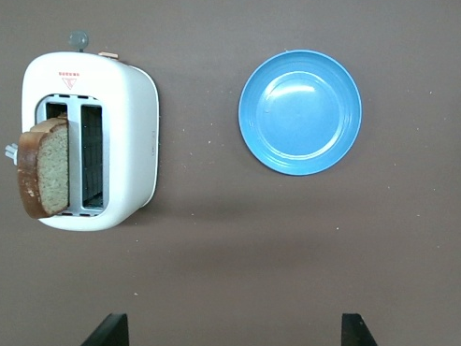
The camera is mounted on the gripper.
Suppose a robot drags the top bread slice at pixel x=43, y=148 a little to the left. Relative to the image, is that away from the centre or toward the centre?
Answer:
Away from the centre
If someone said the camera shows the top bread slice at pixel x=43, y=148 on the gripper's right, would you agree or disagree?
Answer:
Disagree
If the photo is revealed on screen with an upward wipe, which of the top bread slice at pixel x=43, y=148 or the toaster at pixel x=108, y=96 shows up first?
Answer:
The top bread slice
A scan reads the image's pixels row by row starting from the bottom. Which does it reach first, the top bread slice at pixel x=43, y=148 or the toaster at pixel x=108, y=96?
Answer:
The top bread slice
